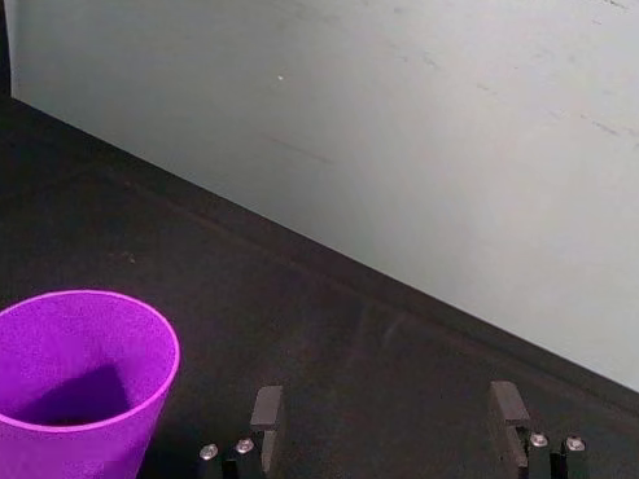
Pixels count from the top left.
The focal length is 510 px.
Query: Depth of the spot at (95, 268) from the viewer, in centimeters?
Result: Approximately 34.4 cm.
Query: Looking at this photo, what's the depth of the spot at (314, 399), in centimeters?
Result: The depth is 30.4 cm.
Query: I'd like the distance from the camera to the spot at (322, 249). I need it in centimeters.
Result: The spot at (322, 249) sits about 42.9 cm away.
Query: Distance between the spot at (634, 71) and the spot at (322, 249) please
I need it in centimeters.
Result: My estimate is 42.0 cm.
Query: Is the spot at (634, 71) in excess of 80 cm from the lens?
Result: no
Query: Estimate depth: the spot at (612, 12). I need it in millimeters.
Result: Approximately 528 mm.
